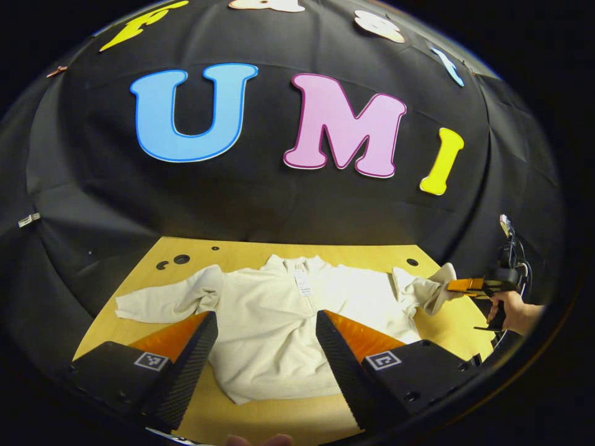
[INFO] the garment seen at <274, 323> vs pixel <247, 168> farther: pixel <247, 168>
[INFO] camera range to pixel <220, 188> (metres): 0.522
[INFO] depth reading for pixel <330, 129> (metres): 0.449
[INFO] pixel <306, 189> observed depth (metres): 0.560
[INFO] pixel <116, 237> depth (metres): 0.512
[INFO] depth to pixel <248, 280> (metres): 0.508
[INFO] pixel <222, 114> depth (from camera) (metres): 0.379
